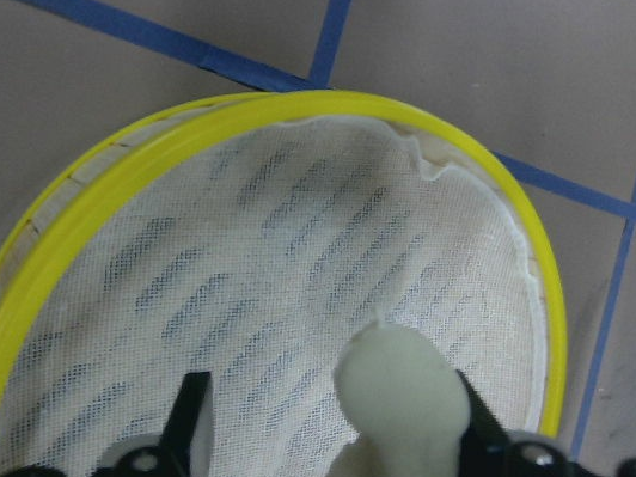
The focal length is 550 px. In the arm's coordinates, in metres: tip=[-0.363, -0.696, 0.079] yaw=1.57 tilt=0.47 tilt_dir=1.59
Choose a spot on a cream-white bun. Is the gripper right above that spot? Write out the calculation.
Cream-white bun: pixel (402, 393)
Where the gripper would land: (322, 397)
Gap right in the picture ≈ 0.008 m
Gap up in the picture ≈ 0.010 m
Picture right, in the arm's axes = (cos(yaw), sin(yaw)) = (cos(1.57), sin(1.57)) = (0.001, 1.000)
Picture up, in the arm's axes = (-sin(yaw), cos(yaw)) = (-1.000, 0.001)
Move = gap right × picture right + gap up × picture up = 0.008 × (0.001, 1.000) + 0.010 × (-1.000, 0.001) = (-0.010, 0.008) m
New position = tip + move = (-0.363, -0.696) + (-0.010, 0.008) = (-0.373, -0.688) m
Length of the move = √((-0.010)² + 0.008²) = 0.013 m
Lined up (within 0.02 m)? 0.013 < 0.02, so yes
